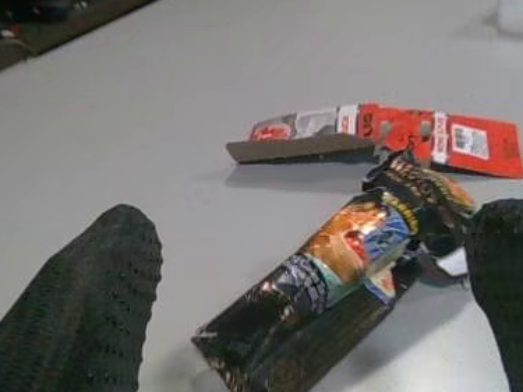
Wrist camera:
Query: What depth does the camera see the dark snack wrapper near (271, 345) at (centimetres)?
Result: 18.3 centimetres
